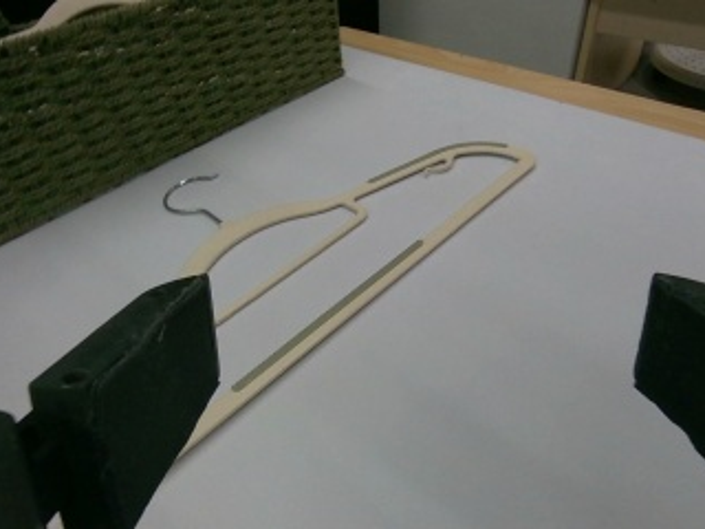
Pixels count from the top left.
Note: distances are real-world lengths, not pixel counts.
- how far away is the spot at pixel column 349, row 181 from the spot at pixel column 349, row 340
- Roughly 0.153 m.
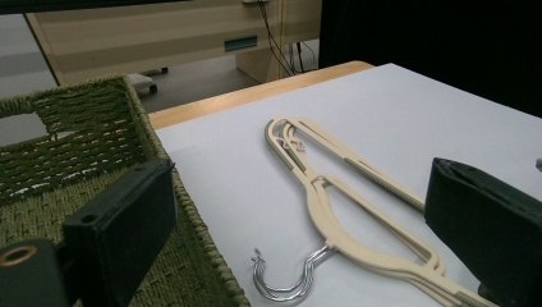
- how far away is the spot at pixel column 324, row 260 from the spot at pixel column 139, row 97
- Roughly 1.829 m.
